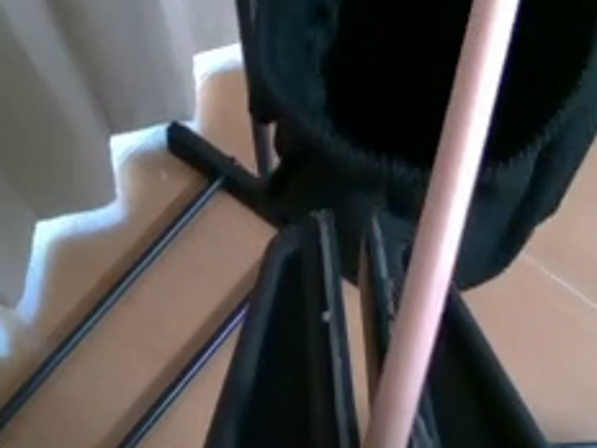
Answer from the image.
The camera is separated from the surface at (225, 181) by 127.7 centimetres.
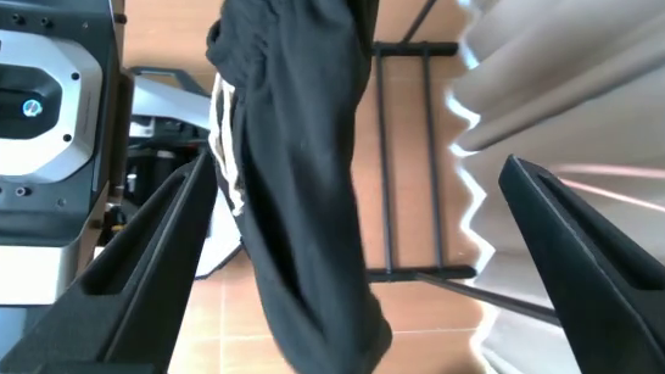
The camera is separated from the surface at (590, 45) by 80.3 centimetres.
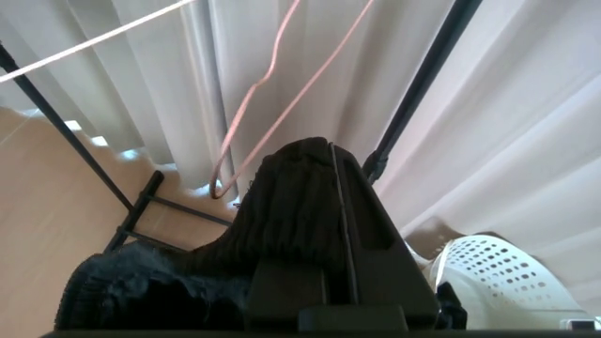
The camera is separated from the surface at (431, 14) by 42.3 centimetres.
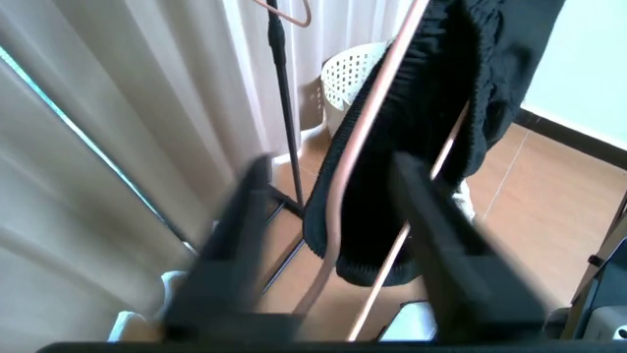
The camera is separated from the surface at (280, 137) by 131.9 centimetres.
